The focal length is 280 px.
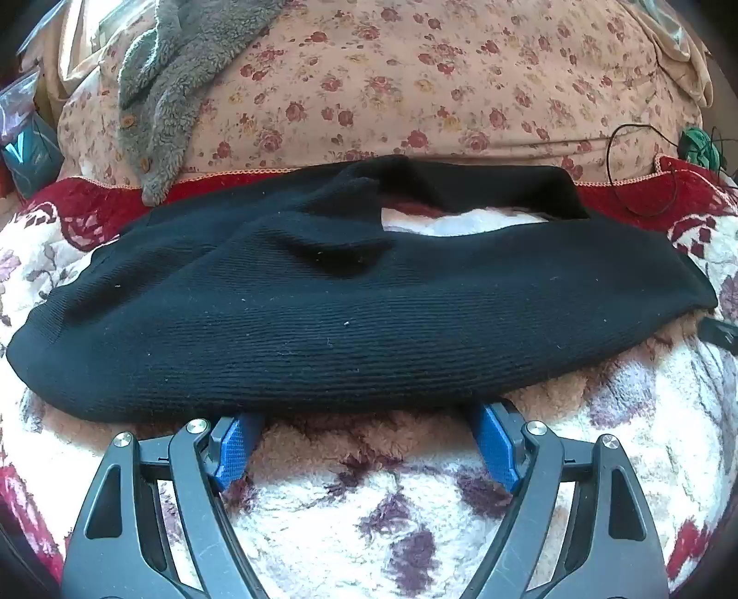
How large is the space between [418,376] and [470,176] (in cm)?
20.7

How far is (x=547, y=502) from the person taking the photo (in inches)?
1.68

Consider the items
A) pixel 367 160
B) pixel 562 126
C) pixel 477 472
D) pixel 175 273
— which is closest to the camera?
pixel 477 472

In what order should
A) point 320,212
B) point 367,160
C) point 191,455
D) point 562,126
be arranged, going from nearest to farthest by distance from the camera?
1. point 191,455
2. point 320,212
3. point 367,160
4. point 562,126

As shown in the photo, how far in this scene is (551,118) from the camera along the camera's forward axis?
27.3cm

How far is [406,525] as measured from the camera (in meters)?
0.072

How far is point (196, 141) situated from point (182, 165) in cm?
4.1

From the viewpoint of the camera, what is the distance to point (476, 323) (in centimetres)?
9.7

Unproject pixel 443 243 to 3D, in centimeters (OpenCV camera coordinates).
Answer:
(4.3, -3.2, 15.2)

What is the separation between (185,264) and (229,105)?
307mm

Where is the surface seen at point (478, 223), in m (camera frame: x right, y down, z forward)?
(0.090, -0.062, 0.207)

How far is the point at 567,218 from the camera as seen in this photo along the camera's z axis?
194 mm

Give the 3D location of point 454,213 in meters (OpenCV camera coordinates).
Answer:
(0.076, -0.076, 0.228)

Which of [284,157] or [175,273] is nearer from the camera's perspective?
[175,273]

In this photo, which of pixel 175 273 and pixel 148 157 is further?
pixel 148 157

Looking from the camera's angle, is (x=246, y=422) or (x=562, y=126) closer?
(x=246, y=422)

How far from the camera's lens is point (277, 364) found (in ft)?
0.285

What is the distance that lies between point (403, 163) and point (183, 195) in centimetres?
30.2

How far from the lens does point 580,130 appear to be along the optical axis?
27.0 cm

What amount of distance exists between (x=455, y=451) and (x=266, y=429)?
0.235 ft

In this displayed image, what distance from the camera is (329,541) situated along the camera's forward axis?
7.0 centimetres

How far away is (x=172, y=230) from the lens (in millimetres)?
181

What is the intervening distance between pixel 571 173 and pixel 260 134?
17.14 inches
